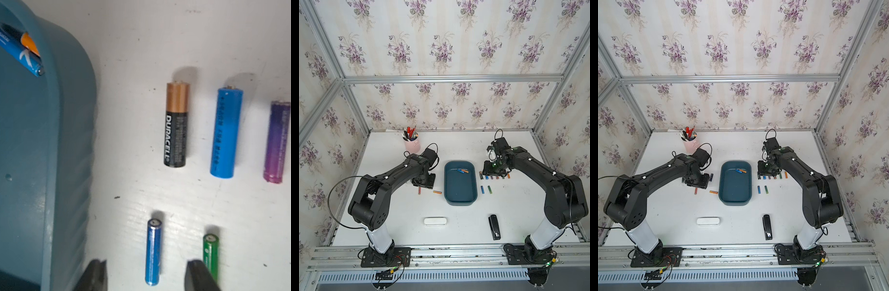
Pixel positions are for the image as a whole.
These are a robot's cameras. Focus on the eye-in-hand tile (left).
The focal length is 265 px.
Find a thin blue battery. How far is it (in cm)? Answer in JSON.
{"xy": [151, 250], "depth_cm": 17.9}
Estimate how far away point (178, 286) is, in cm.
18.8
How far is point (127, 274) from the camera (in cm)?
19.8
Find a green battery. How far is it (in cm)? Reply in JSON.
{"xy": [211, 253], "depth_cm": 16.9}
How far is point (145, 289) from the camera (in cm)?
19.6
